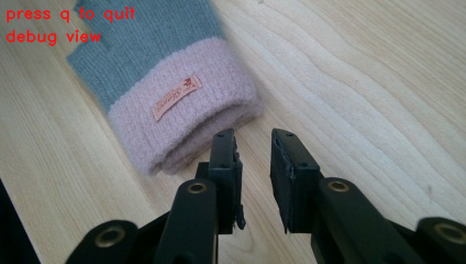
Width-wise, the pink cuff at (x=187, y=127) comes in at 7.9 centimetres.
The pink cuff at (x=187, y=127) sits 12.3 centimetres from the camera.
